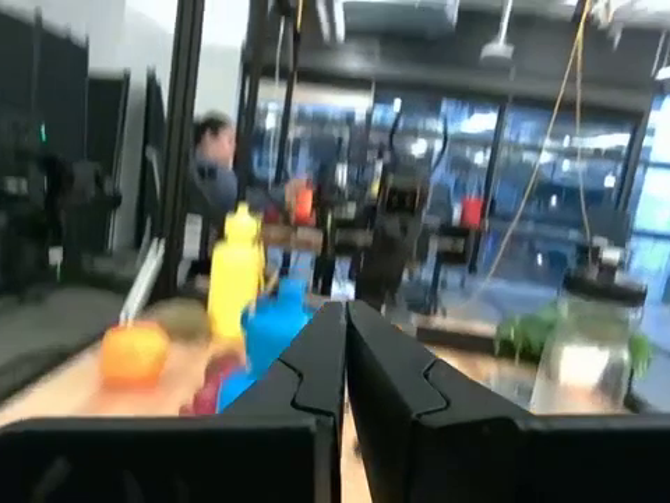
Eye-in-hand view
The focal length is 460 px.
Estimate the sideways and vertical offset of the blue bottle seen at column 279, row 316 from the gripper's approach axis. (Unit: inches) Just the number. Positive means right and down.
-1.1, 2.6
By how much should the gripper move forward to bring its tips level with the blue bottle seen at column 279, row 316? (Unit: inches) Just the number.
4.8
